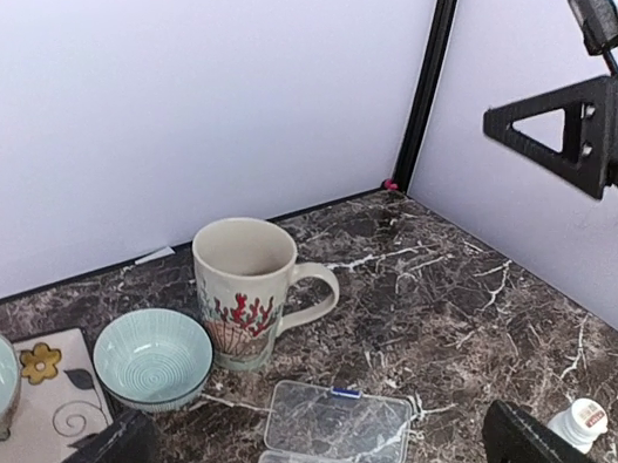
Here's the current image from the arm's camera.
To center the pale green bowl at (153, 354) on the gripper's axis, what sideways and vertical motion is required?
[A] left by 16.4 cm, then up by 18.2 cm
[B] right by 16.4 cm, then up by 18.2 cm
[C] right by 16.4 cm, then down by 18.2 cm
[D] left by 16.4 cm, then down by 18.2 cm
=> D
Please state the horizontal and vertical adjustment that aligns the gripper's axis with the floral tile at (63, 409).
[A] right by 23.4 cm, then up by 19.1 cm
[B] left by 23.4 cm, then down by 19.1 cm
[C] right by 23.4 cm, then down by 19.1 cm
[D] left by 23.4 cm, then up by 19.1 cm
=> B
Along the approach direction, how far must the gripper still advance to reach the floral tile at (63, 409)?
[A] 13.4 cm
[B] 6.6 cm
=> A
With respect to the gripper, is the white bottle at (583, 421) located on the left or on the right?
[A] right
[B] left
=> A
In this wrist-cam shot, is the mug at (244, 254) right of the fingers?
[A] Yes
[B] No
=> B
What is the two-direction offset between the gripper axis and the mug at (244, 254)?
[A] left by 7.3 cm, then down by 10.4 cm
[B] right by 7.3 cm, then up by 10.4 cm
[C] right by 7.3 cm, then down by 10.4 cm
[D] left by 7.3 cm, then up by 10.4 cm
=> A
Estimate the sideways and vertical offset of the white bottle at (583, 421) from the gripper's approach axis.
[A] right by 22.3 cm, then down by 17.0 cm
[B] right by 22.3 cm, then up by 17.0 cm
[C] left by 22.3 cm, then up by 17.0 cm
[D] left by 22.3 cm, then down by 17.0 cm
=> A
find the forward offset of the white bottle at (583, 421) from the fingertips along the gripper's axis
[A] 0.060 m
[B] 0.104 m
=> B
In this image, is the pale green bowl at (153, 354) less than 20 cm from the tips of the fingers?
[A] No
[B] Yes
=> A
